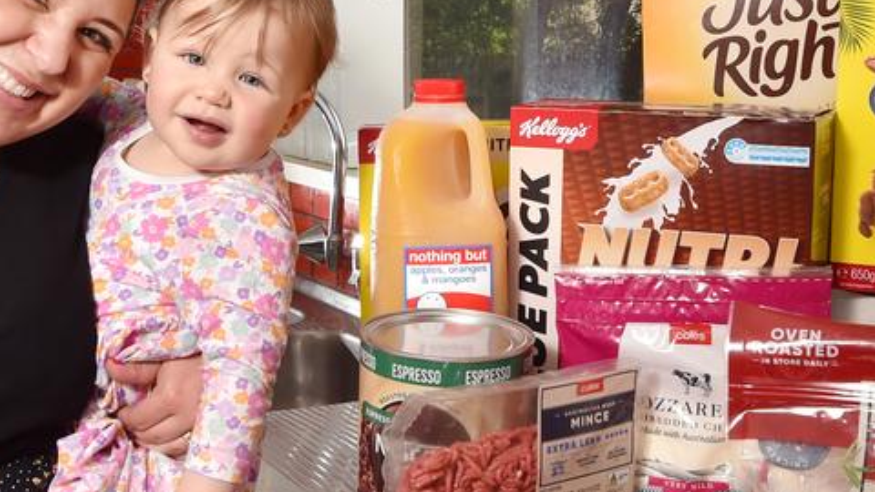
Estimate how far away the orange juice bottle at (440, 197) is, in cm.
115.0
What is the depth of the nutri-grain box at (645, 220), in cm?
105.1
